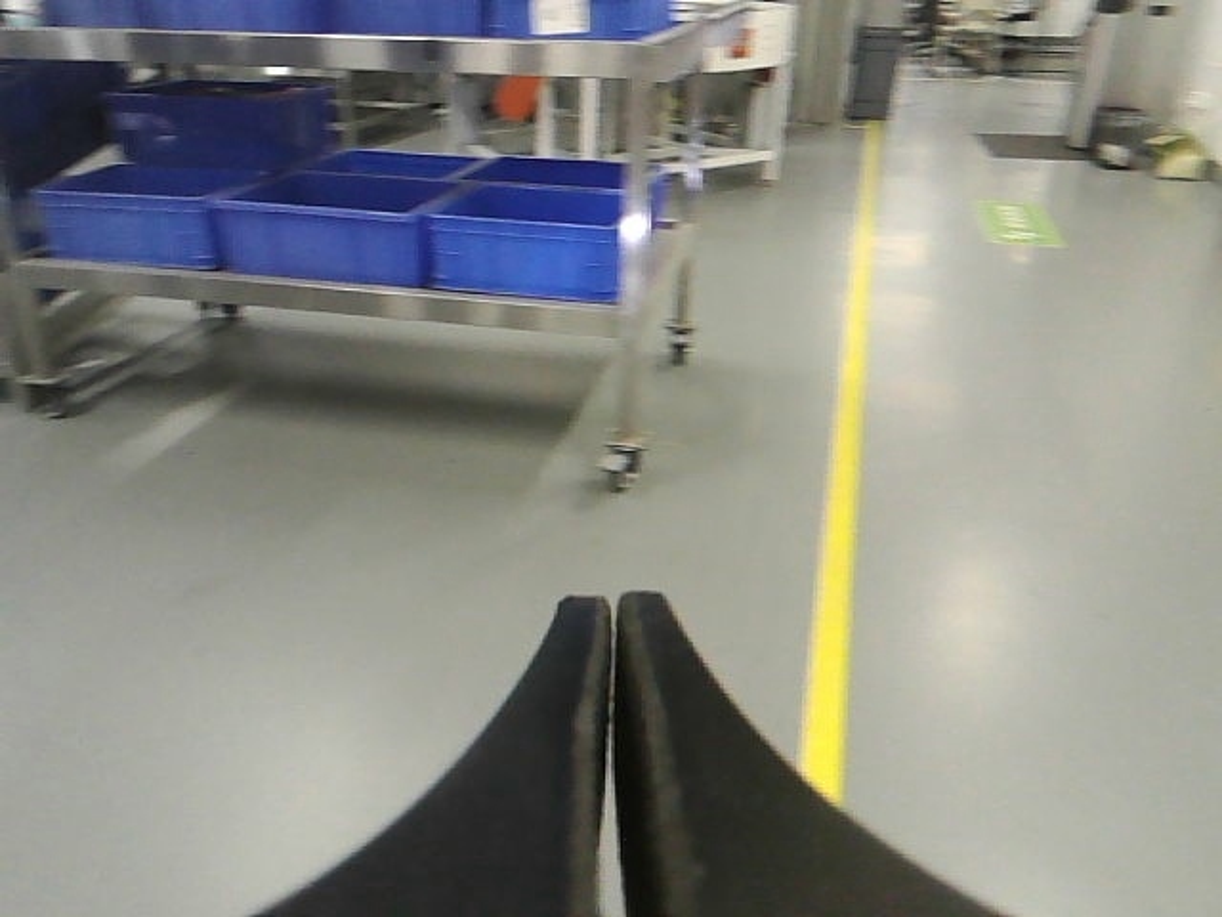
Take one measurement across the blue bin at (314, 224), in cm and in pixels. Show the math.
Physical size ≈ 47.2 cm
Endpoints: (219, 217), (425, 234)
Size in pixels = sqrt((425 - 219)^2 + (234 - 217)^2) = 207 px
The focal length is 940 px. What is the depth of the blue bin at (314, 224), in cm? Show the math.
Distance from the camera = focal length * physical size / size in pixels = 940 * 47.2 / 207 = 214.3 cm
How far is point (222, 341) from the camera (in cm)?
283.1
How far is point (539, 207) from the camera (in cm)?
225.6
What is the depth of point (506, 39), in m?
1.750
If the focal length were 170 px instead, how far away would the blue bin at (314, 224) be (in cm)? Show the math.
Distance from the camera = focal length * physical size / size in pixels = 170 * 47.2 / 207 = 38.8 cm
